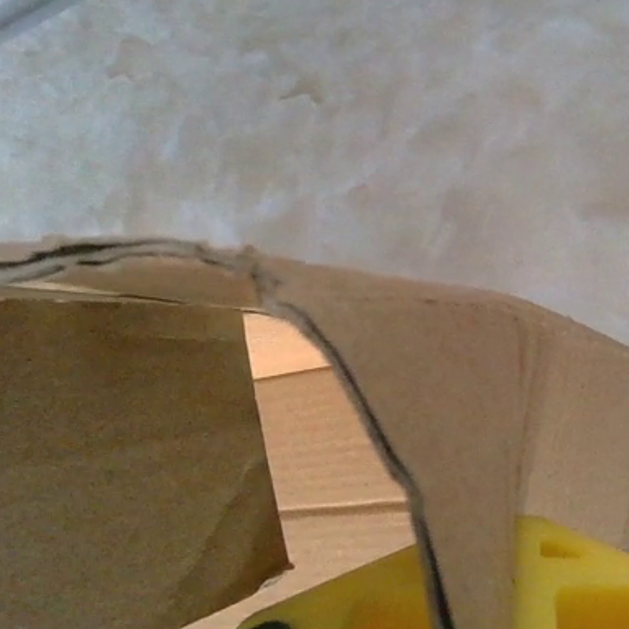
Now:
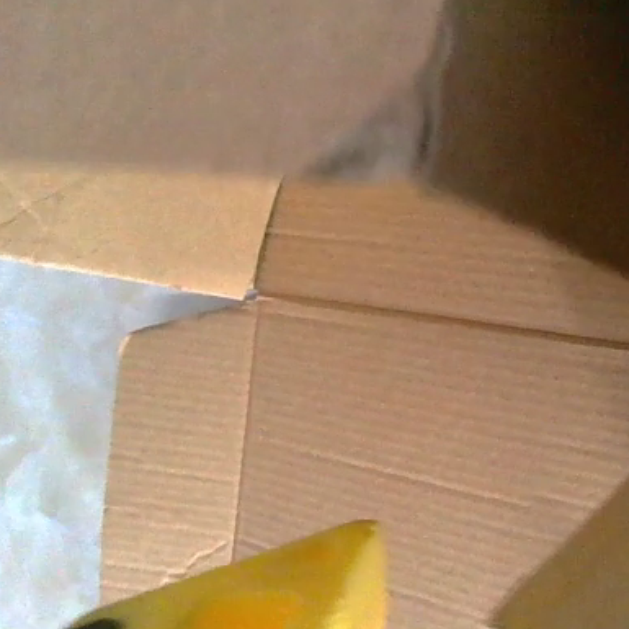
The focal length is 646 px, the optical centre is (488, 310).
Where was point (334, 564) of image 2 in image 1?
on the gripper
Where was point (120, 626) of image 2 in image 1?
on the gripper
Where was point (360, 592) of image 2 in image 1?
on the gripper
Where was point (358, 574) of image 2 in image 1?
on the gripper
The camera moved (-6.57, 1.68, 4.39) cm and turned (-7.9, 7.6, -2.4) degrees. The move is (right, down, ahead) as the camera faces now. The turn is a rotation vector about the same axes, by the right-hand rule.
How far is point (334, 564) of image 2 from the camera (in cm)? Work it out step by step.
In image 1: it moves with the camera, so can't triangulate
Depth by eye ≈ 7.7 cm
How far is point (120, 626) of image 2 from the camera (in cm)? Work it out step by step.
In image 1: it moves with the camera, so can't triangulate
Depth by eye ≈ 6.3 cm
